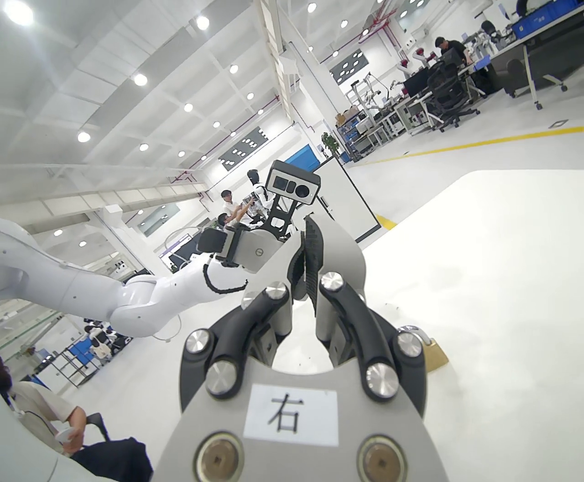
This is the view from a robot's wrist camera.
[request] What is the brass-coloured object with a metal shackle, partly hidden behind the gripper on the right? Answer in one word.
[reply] Padlock
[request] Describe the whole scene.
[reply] A gripper with black linkages points into a large, bright indoor workspace, seen at a tilt. Another white robot arm is on the left, and a white work surface is on the right. People, desks and equipment fill the background under rows of round ceiling lights.
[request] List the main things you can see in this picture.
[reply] A robot gripper, a white robot arm with a camera, a padlock, a white tabletop, several people, desks, office chairs and ceiling lights.
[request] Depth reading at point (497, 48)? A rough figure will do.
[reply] 2.7 m
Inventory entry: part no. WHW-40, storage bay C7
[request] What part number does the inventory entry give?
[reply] WHW-40
